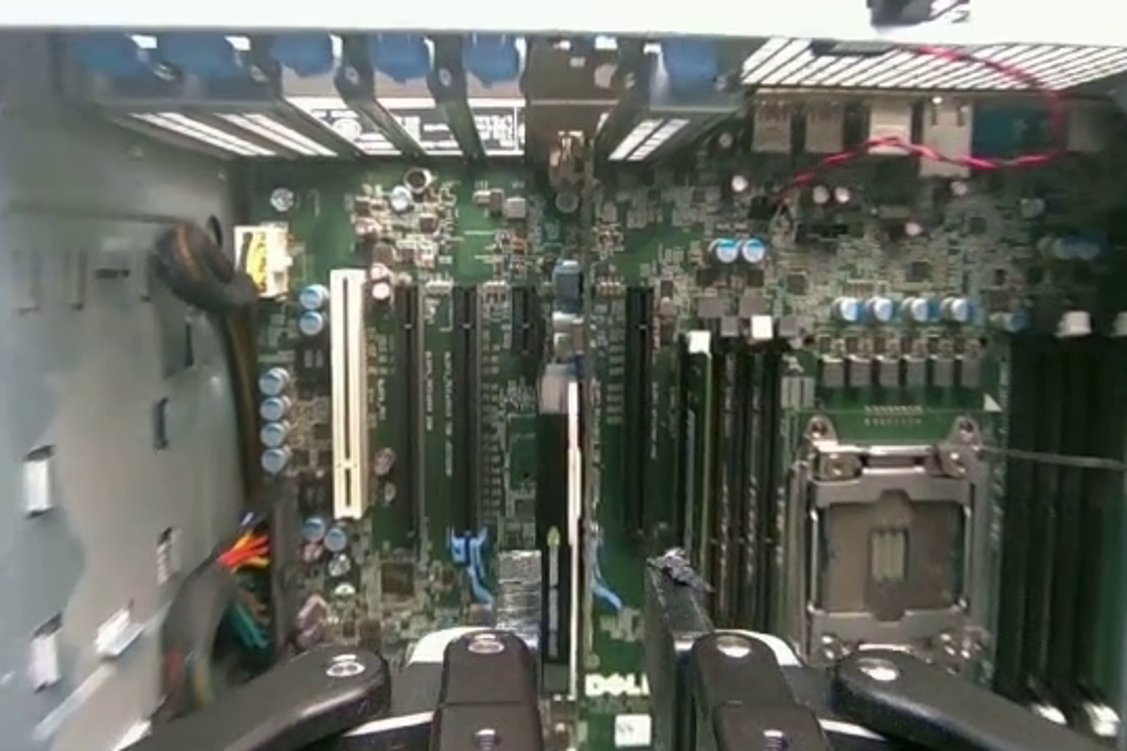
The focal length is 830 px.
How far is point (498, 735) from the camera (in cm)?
8.5
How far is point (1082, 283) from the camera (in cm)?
30.2
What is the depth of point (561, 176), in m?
0.27
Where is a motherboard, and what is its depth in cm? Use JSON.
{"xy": [728, 356], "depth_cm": 29.2}
